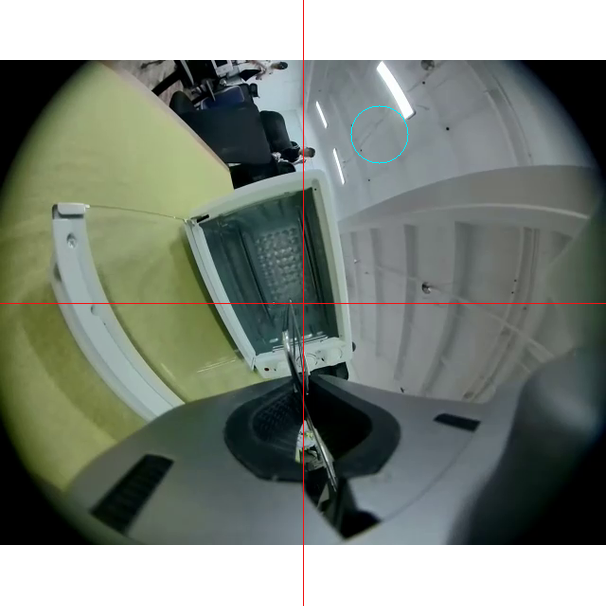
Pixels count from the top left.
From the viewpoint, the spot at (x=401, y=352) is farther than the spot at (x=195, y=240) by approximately 3.78 m.
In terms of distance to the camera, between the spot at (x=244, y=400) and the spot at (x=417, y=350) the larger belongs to the spot at (x=417, y=350).
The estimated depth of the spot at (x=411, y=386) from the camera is 3.56 m.
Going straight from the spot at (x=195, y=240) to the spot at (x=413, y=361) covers 4.99 m.
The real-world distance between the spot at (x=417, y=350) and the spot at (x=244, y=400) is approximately 4.60 m.
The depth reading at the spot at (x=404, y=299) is 3.37 m.
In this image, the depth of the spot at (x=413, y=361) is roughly 3.43 m.
